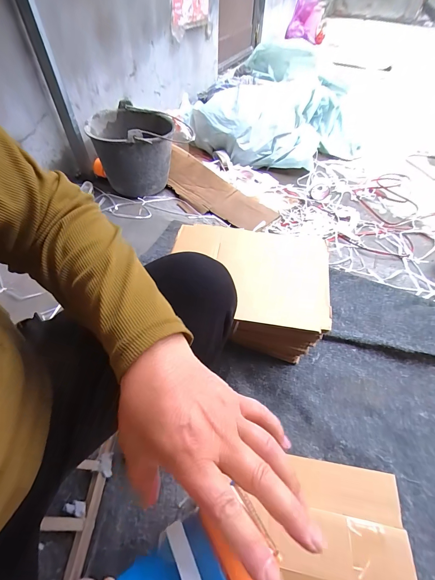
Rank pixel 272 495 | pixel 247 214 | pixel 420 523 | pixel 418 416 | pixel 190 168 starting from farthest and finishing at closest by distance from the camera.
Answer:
1. pixel 190 168
2. pixel 247 214
3. pixel 418 416
4. pixel 420 523
5. pixel 272 495

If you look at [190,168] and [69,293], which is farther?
[190,168]

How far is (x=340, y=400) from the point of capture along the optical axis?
2.289ft

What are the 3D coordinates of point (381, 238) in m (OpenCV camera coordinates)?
(0.662, -0.209, 1.149)

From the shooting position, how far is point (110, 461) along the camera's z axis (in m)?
0.606

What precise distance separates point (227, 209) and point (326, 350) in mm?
712

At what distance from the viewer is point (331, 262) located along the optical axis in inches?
41.65

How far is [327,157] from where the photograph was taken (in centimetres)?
151.1

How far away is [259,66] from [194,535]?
221.8cm

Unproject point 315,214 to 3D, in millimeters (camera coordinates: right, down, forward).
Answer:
(423, -326, 1233)

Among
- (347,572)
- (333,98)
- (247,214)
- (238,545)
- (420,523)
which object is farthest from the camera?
(333,98)

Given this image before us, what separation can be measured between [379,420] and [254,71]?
1.910 meters

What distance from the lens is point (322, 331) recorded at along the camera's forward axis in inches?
24.69

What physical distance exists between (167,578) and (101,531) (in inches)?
19.23

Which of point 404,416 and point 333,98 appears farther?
point 333,98

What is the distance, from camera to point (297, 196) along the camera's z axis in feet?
4.322

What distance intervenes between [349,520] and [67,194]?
510 millimetres

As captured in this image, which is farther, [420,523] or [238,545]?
[420,523]

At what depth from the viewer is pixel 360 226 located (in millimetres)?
1190

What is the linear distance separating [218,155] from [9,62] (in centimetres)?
86.4

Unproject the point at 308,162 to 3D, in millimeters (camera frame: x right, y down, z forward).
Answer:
(442, -618, 1376)

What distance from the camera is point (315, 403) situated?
0.692m

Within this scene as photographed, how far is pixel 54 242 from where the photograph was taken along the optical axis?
0.879 feet
